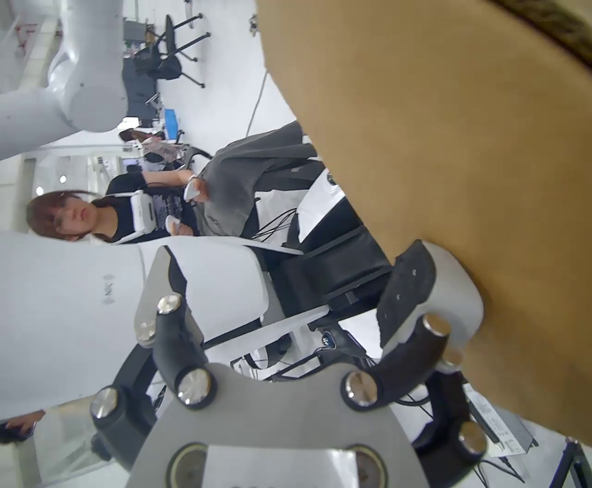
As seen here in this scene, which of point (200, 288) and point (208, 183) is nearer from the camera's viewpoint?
point (200, 288)

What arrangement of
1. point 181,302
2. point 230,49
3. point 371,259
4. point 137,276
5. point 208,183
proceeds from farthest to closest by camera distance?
point 230,49
point 208,183
point 371,259
point 137,276
point 181,302

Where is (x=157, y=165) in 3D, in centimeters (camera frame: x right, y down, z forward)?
(-219.3, -121.4, 366.8)

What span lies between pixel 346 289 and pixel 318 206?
282mm

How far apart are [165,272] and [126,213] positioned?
40.31 inches

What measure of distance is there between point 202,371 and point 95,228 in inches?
42.15

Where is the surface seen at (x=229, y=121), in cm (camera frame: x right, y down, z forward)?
(-56.0, -110.4, 208.5)

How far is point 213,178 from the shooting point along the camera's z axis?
2.638 ft

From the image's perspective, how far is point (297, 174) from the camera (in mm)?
781

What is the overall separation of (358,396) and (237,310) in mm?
325

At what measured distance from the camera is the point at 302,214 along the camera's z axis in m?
0.785

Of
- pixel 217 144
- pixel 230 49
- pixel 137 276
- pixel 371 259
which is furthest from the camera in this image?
pixel 217 144

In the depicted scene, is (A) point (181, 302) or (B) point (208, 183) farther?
(B) point (208, 183)

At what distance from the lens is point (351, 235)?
68.8 centimetres

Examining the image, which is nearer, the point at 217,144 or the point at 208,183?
the point at 208,183

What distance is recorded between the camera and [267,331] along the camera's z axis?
1.364ft

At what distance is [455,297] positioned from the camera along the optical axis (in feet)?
0.235

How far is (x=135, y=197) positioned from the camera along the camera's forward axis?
91.4 centimetres

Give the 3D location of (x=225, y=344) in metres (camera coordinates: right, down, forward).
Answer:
(-0.101, 0.174, 0.356)

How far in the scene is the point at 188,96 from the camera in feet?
9.817

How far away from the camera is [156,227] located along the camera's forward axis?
3.045 ft

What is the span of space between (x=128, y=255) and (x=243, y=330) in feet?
0.705

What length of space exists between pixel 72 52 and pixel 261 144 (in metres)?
0.516
